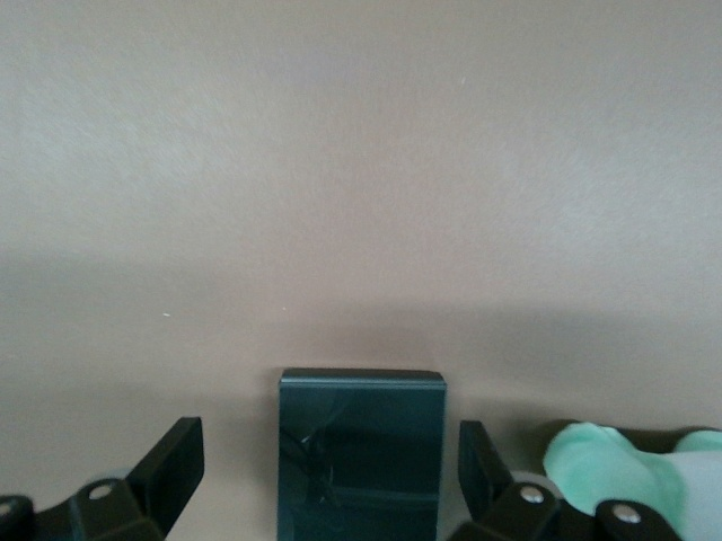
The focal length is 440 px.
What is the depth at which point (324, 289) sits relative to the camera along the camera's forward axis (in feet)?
0.641

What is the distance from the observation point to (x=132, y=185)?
18.7 centimetres

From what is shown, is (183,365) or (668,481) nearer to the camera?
(668,481)

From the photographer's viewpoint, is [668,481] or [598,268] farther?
[598,268]

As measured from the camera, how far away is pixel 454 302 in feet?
0.652

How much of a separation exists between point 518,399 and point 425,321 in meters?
0.058

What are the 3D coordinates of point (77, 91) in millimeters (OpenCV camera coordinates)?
(-121, -76, 183)

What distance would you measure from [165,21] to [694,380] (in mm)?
290

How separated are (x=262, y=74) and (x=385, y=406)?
0.152 meters

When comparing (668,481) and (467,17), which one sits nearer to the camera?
(668,481)

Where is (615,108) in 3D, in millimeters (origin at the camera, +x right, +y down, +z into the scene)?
(113, -74, 195)

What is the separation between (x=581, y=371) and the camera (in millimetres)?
204

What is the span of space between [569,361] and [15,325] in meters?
0.250

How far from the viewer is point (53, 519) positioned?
4.05 inches

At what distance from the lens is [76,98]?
7.20 inches

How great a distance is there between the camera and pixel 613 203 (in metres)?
0.198

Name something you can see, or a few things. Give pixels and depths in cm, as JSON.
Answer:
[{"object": "black phone", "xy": [361, 452], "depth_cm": 19.0}]

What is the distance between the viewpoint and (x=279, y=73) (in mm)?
186
